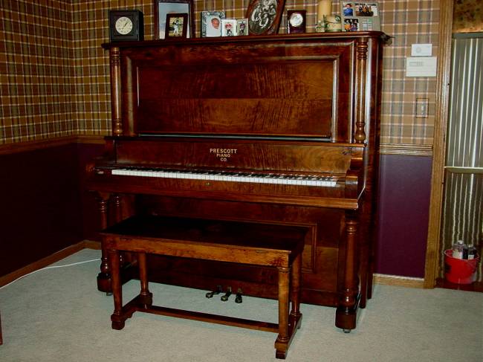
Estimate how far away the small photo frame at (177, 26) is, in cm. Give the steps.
Edge pixels: (176, 13), (176, 38)
Physical size ≈ 16.1 cm
Size in pixels = 38 − 13 = 25 px
Focal length ≈ 500 px
Distance = focal length × physical size / size in pixels = 500 × 16.1 / 25 = 322.0 cm
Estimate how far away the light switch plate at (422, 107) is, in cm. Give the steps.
Edge pixels: (422, 97), (421, 118)
Physical size ≈ 12.6 cm
Size in pixels = √((422 − 421)² + (118 − 97)²) = 21 px
Distance = focal length × physical size / size in pixels = 500 × 12.6 / 21 = 300.0 cm
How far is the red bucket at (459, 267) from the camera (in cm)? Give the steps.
Edge pixels: (451, 249), (451, 283)
Physical size ≈ 22.7 cm
Size in pixels = 283 − 249 = 34 px
Distance = focal length × physical size / size in pixels = 500 × 22.7 / 34 = 333.8 cm
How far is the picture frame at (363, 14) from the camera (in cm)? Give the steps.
Edge pixels: (340, 17), (380, 17)
Physical size ≈ 23.1 cm
Size in pixels = 380 − 340 = 40 px
Distance = focal length × physical size / size in pixels = 500 × 23.1 / 40 = 288.8 cm
